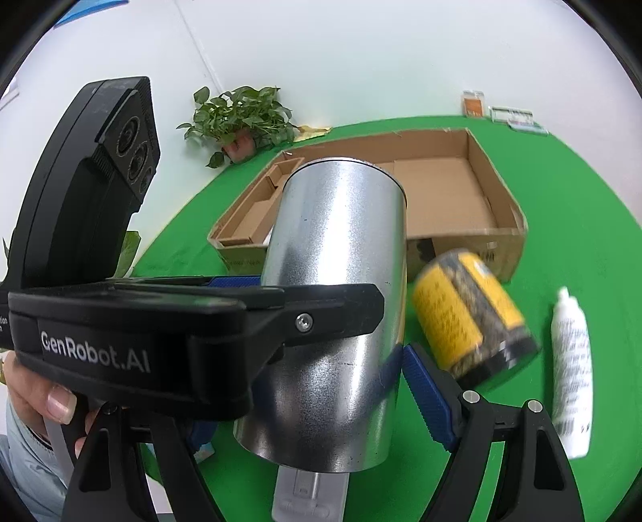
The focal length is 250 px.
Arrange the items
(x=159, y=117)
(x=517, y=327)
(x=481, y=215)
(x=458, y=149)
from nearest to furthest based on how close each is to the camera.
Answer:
(x=517, y=327), (x=481, y=215), (x=458, y=149), (x=159, y=117)

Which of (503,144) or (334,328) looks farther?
(503,144)

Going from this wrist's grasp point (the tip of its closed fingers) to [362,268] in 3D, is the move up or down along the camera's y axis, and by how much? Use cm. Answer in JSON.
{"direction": "up", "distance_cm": 4.1}

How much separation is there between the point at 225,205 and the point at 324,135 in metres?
0.502

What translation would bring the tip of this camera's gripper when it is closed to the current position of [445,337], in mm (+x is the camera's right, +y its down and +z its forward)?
(97, 10, 45)

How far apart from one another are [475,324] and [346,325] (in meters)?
0.124

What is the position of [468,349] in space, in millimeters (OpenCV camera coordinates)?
(106, 51, 152)

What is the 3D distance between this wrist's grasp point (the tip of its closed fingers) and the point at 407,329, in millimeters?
157

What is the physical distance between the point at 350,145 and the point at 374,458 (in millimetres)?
551

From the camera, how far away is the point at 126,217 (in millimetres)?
97

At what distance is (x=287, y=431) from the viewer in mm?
91

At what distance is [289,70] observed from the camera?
29.49 inches

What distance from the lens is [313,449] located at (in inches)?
3.46

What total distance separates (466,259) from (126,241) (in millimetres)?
511

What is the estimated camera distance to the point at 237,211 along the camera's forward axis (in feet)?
1.425

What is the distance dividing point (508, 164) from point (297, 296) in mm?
605

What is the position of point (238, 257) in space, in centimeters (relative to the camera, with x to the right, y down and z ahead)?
(-11.7, -2.9, 33.7)

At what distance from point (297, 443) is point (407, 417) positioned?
0.150m

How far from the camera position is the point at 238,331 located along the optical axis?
0.157 feet

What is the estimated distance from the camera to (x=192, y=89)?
0.748 meters

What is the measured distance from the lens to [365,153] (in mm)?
495

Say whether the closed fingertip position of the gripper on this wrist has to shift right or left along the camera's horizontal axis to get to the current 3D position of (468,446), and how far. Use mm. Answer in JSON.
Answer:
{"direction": "right", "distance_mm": 43}

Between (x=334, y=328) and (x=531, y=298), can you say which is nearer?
(x=334, y=328)

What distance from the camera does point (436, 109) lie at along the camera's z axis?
0.726m

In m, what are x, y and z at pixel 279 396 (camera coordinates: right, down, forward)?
(-0.018, 0.050, 0.097)

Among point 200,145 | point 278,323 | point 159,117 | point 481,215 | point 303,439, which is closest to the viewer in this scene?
point 278,323

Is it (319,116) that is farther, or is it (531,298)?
(319,116)
